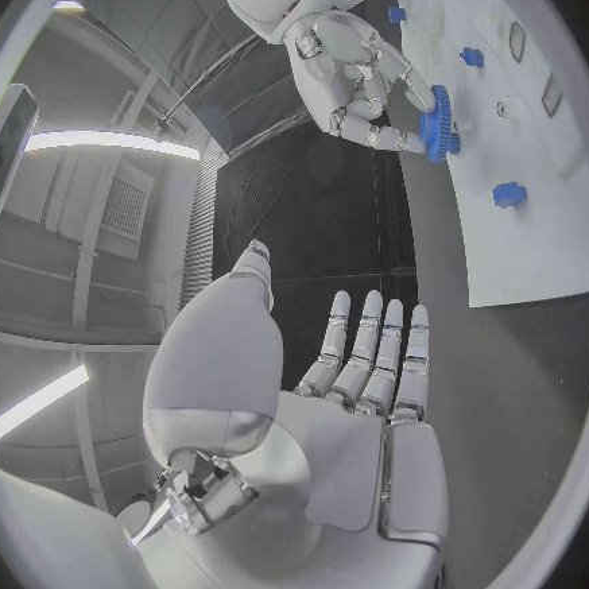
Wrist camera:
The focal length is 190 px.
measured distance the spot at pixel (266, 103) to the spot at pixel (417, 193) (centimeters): 122
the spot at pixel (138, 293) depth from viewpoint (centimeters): 180
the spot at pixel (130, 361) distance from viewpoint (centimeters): 151
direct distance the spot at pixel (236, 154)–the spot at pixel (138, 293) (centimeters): 183
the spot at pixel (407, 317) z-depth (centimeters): 65
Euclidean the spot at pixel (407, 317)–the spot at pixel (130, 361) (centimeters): 250
